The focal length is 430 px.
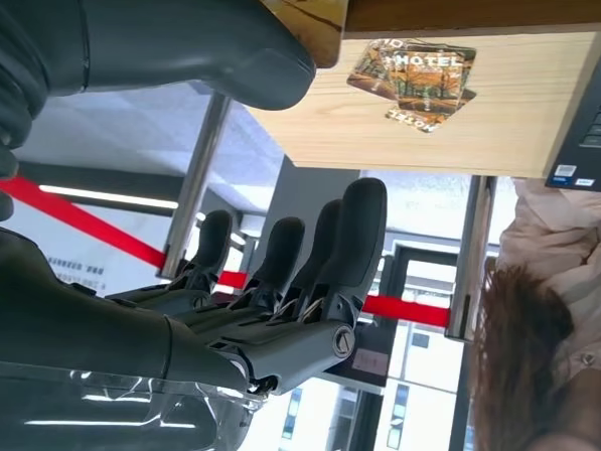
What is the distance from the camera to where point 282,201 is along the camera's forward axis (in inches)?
42.96

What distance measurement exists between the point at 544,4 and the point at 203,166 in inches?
54.43

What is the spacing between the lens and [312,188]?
1094 mm

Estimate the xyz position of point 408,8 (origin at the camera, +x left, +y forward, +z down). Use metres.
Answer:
(-0.036, 0.144, -0.072)

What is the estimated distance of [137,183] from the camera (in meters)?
3.346

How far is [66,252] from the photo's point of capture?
3373 mm

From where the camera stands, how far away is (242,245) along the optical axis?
12.838 ft

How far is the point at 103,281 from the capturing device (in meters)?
3.183

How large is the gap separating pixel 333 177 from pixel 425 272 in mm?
2944

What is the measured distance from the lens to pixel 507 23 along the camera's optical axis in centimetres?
12.9

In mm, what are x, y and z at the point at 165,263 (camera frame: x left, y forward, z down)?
(422, 1361, 119)

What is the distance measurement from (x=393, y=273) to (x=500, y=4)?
12.100ft

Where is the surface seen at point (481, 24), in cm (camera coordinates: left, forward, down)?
(-5.5, 13.2, -6.1)

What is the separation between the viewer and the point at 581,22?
121mm

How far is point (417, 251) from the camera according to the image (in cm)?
376.8
